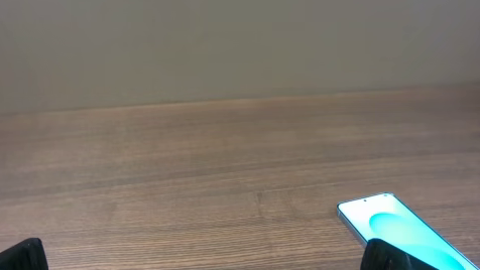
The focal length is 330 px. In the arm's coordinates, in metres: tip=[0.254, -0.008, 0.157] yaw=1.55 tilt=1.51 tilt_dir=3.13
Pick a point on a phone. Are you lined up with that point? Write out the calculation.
Phone: pixel (376, 216)
Spot straight below the gripper: below the image
Error right in the image ~ 0.165 m
Error up in the image ~ 0.184 m
Image right, in the arm's axes = (cos(yaw), sin(yaw)) = (cos(1.55), sin(1.55)) = (0.021, 1.000)
Image up, in the arm's axes = (-sin(yaw), cos(yaw)) = (-1.000, 0.021)
Move = error right * image right + error up * image up = 0.165 * (0.021, 1.000) + 0.184 * (-1.000, 0.021) = (-0.181, 0.169) m
Target = tip + move = (0.254, -0.008) + (-0.181, 0.169) = (0.073, 0.161) m
Length of the move = sqrt((-0.181)**2 + 0.169**2) = 0.248 m
Lined up (within 0.02 m)? 0.248 >= 0.02, so no
